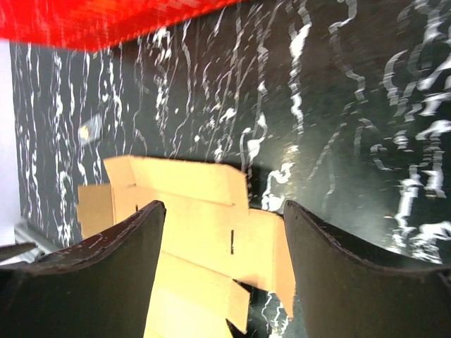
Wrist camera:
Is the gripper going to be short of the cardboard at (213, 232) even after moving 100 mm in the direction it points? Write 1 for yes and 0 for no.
0
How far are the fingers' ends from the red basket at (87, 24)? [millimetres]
290
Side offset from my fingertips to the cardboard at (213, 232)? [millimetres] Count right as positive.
-15
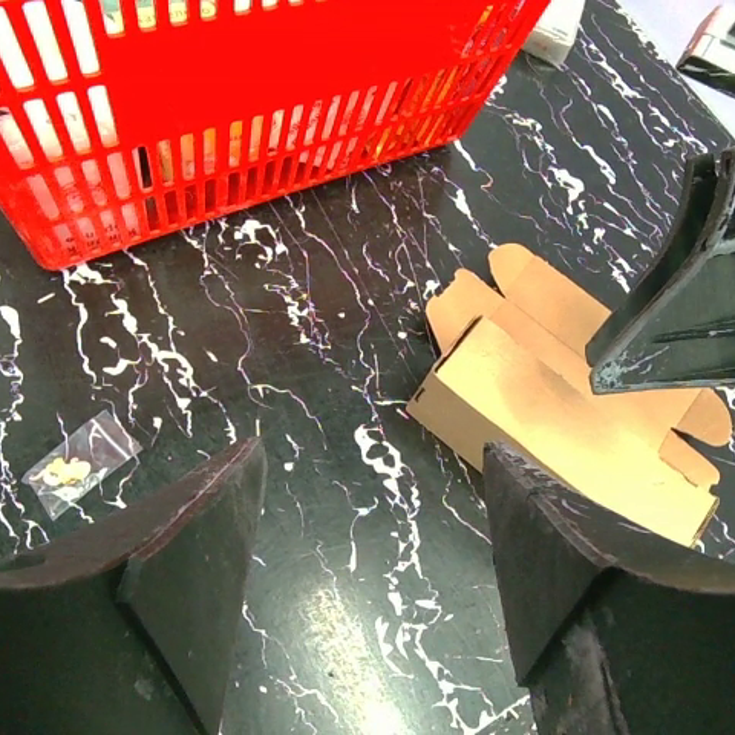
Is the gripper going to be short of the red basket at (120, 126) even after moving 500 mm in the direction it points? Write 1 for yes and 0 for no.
0
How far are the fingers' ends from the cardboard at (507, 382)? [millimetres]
219
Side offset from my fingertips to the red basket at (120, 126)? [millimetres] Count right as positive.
-140
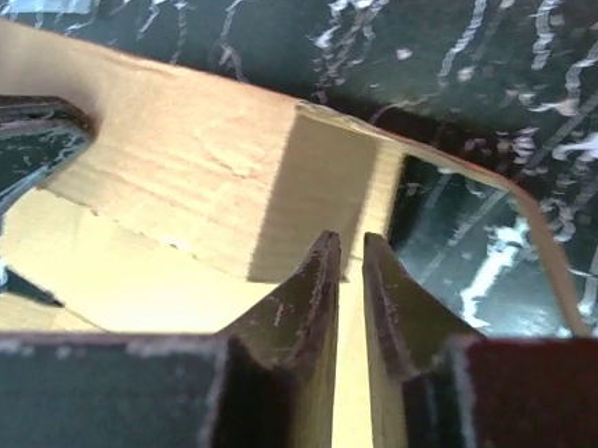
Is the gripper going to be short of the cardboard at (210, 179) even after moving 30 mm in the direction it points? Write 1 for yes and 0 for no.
0
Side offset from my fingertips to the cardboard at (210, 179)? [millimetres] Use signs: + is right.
-38
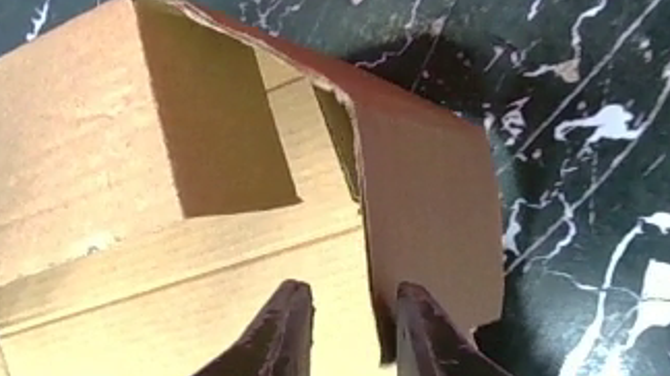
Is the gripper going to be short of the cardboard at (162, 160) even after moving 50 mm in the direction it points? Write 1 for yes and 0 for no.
0
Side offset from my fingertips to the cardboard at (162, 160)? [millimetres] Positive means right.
-39
